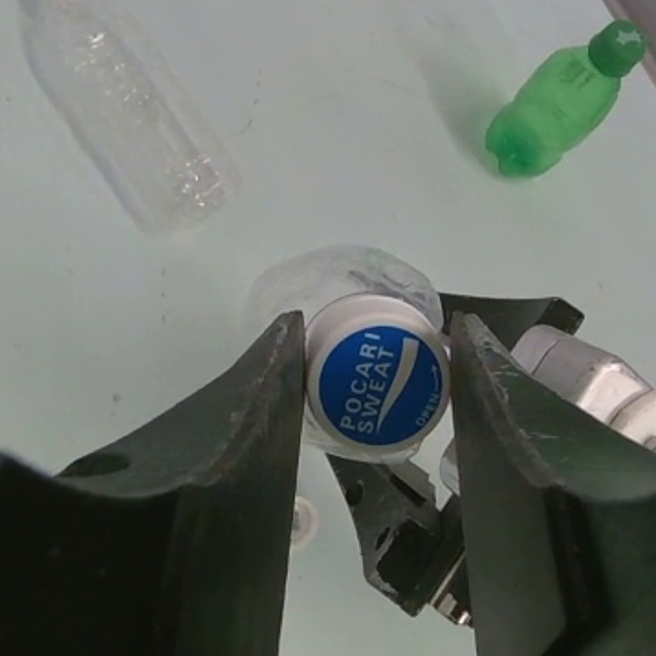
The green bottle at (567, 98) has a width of 5.7 cm.
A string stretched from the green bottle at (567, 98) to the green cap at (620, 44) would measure 5.7 cm.
